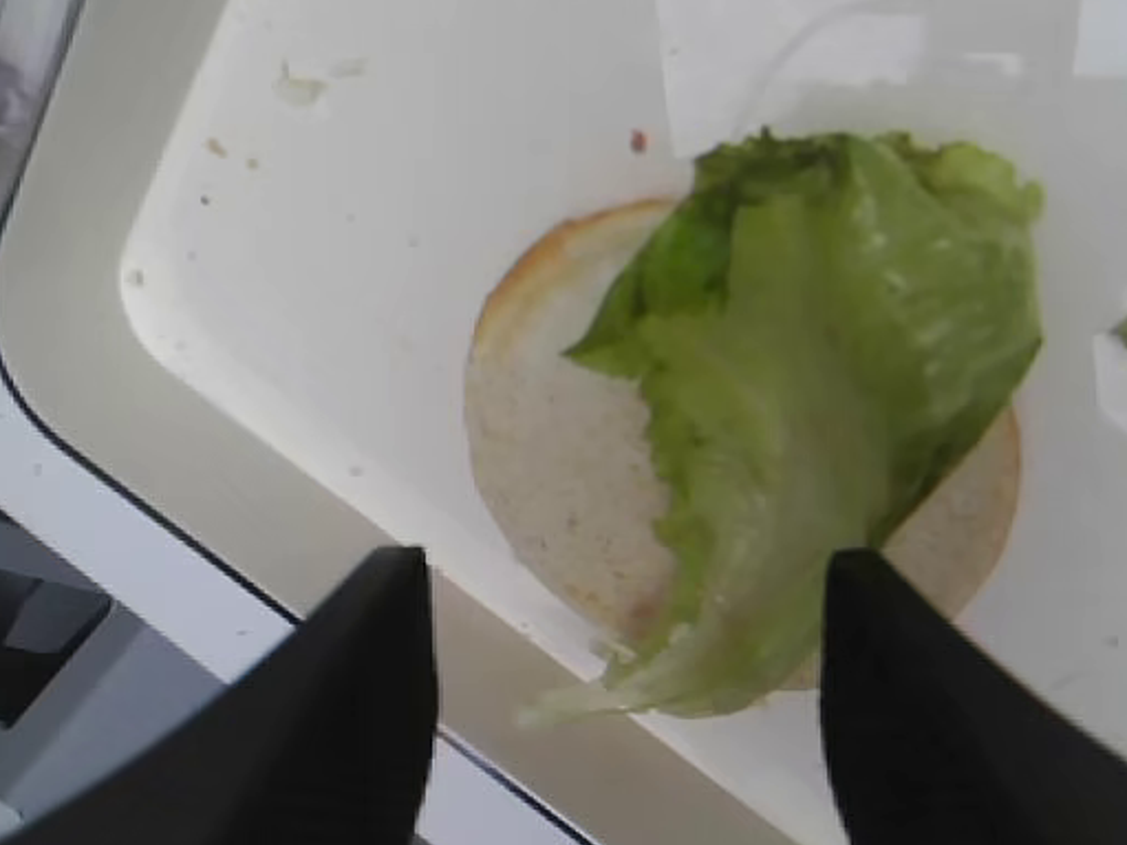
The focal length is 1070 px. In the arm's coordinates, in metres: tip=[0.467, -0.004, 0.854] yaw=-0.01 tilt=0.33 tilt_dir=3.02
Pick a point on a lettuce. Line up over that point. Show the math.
Lettuce: at (832, 371)
Spot straight below the gripper: (733, 446)
Error right in the picture ≈ 0.015 m
Error up in the picture ≈ 0.017 m
Picture right, in the arm's axes = (cos(yaw), sin(yaw)) = (cos(-0.01), sin(-0.01)) = (1.000, -0.010)
Picture up, in the arm's axes = (-sin(yaw), cos(yaw)) = (0.010, 1.000)
Move = error right * picture right + error up * picture up = 0.015 * (1.000, -0.010) + 0.017 * (0.010, 1.000) = (0.015, 0.017) m
Goal = tip + move = (0.467, -0.004) + (0.015, 0.017) = (0.482, 0.013) m
Length of the move = sqrt(0.015^2 + 0.017^2) = 0.023 m
Lined up already (within 0.02 m)? 0.023 >= 0.02, so no
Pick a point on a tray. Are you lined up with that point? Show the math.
Tray: at (162, 318)
Spot straight below the gripper: (733, 446)
Error right in the picture ≈ -0.126 m
Error up in the picture ≈ 0.000 m
Picture right, in the arm's axes = (cos(yaw), sin(yaw)) = (cos(-0.01), sin(-0.01)) = (1.000, -0.010)
Picture up, in the arm's axes = (-sin(yaw), cos(yaw)) = (0.010, 1.000)
Move = error right * picture right + error up * picture up = -0.126 * (1.000, -0.010) + 0.000 * (0.010, 1.000) = (-0.126, 0.001) m
Goal = tip + move = (0.467, -0.004) + (-0.126, 0.001) = (0.341, -0.003) m
Length of the move = sqrt((-0.126)^2 + 0.001^2) = 0.126 m
Lined up (within 0.02 m)? 0.126 >= 0.02, so no
